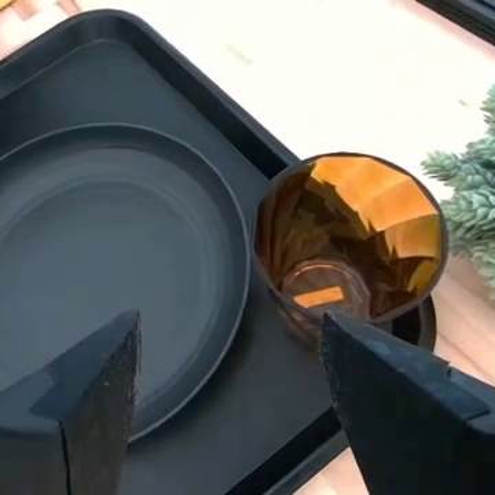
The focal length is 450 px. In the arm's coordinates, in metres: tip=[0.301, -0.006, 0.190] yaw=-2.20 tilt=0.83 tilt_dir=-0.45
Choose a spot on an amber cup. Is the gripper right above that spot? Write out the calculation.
Amber cup: at (349, 255)
Where the gripper would land: (271, 413)
Offset right in the image ≈ 0.060 m
Offset up in the image ≈ 0.098 m
Image right, in the arm's axes = (cos(yaw), sin(yaw)) = (cos(-2.20), sin(-2.20)) = (-0.589, -0.808)
Image up, in the arm's axes = (-sin(yaw), cos(yaw)) = (0.808, -0.589)
Move = offset right × image right + offset up × image up = 0.060 × (-0.589, -0.808) + 0.098 × (0.808, -0.589) = (0.044, -0.106) m
New position = tip + move = (0.301, -0.006) + (0.044, -0.106) = (0.345, -0.112) m
Distance to move = √(0.044² + (-0.106)²) = 0.115 m
Lined up (within 0.02 m)? 0.115 ≥ 0.02, so no
